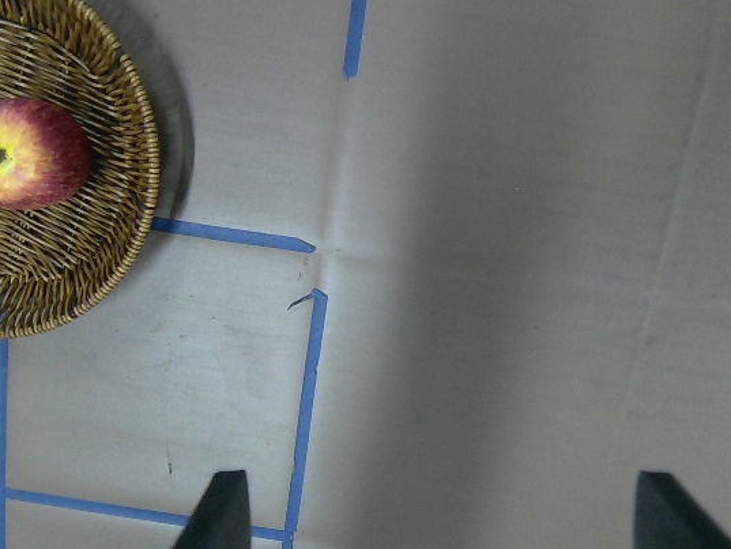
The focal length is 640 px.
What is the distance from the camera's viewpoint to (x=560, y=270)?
0.457m

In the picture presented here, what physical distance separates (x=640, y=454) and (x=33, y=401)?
47.8cm

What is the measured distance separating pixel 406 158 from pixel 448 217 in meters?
0.051

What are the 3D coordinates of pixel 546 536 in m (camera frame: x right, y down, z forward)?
(0.149, 0.215, 0.516)

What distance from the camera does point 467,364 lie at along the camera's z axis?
48.0 centimetres

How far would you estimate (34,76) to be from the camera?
1.444ft

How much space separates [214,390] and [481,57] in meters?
0.312

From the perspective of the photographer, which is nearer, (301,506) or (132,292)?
(132,292)

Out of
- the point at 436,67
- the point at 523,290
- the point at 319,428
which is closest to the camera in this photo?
the point at 436,67

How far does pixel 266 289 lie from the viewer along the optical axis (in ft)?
1.550

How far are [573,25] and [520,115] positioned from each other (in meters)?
0.065

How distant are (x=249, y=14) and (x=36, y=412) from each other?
0.344 metres

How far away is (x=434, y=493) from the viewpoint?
509 millimetres

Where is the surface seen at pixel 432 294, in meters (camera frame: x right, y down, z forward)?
(0.049, 0.015, 0.467)

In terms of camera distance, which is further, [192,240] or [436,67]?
[192,240]

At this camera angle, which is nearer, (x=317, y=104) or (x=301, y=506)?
(x=317, y=104)

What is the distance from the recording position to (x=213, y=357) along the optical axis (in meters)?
0.488

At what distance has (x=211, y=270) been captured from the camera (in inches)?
18.54

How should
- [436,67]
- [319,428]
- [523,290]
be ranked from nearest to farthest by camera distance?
[436,67]
[523,290]
[319,428]

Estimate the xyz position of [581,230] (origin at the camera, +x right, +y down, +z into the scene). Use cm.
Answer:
(15.4, -3.1, 44.9)

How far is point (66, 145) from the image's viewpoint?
0.397 meters

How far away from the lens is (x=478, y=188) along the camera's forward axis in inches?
17.54

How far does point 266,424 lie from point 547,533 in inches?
9.72
